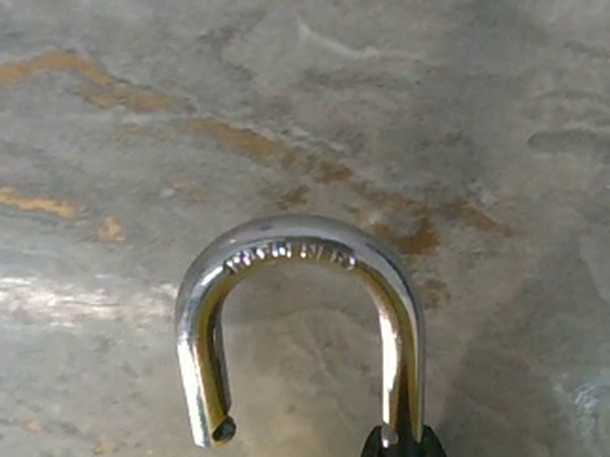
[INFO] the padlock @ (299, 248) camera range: 8 centimeters
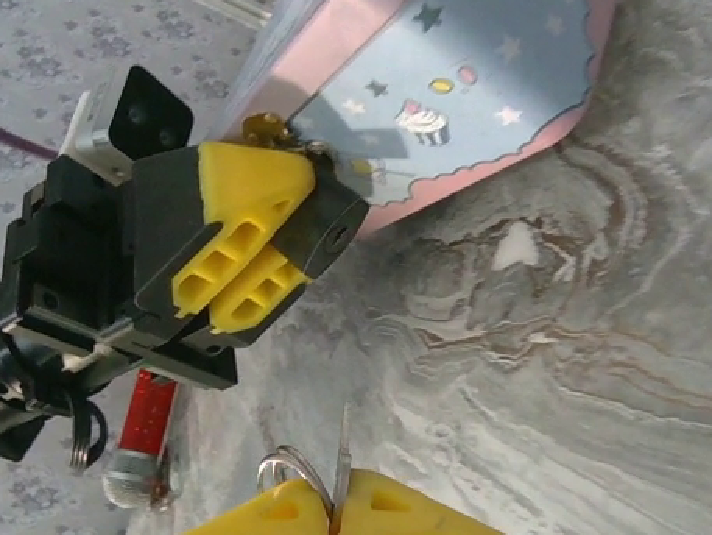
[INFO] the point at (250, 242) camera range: 20 centimeters
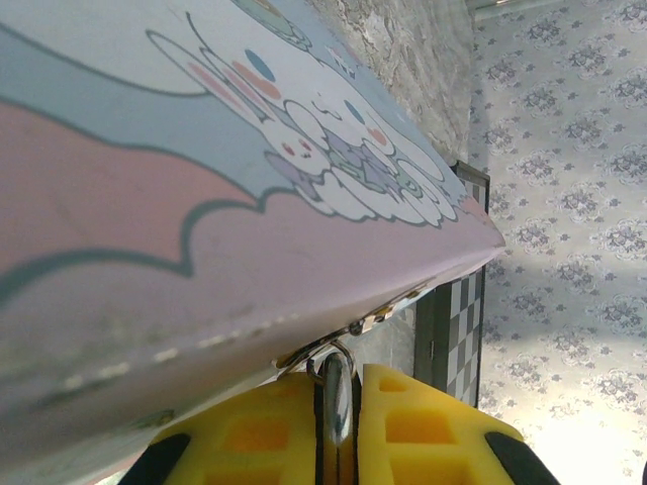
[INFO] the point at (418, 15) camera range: 43 centimeters
